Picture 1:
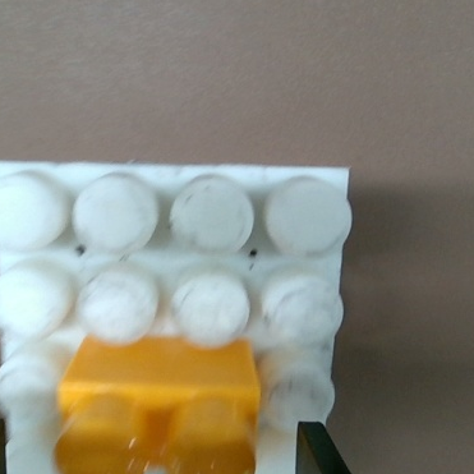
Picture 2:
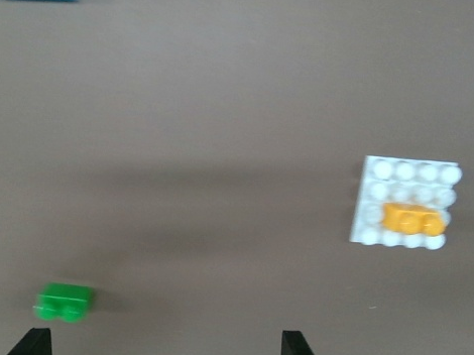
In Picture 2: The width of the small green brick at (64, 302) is 7.7 cm.
